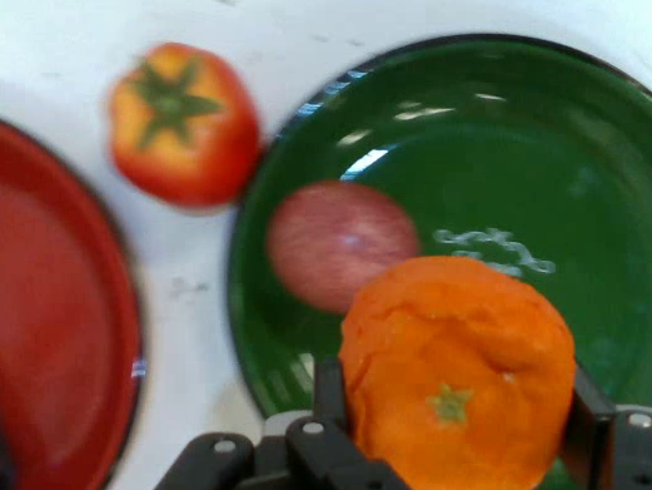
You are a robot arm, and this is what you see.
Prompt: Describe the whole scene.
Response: A black gripper holds an orange fruit over a green plate that has a round, reddish-pink object on it. A red and yellow tomato with a green star-shaped top sits on the white surface beside the plate. Part of a red plate with a dark rim is visible on the left.

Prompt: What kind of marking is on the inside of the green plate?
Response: White, curly decorative lettering

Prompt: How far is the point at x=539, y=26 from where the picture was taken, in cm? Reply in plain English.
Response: Measured from the camera, the point at x=539, y=26 is 37.7 cm away.

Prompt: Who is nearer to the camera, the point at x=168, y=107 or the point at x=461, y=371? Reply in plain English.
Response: Comparing how far the point at x=168, y=107 and the point at x=461, y=371 are from the camera, the nearer is the point at x=461, y=371.

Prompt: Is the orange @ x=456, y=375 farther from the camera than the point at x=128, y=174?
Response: nope

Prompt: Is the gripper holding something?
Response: Yes, an orange fruit

